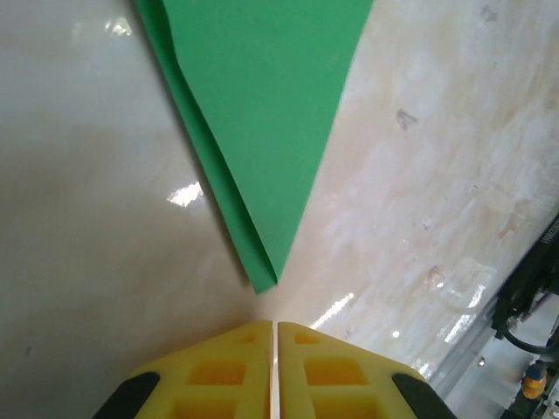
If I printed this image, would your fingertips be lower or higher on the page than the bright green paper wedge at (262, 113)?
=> lower
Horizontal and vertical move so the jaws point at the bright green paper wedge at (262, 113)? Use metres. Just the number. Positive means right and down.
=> [-0.003, -0.059]
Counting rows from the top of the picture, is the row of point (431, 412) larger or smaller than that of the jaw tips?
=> larger
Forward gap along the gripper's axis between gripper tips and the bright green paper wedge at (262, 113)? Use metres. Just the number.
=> 0.005
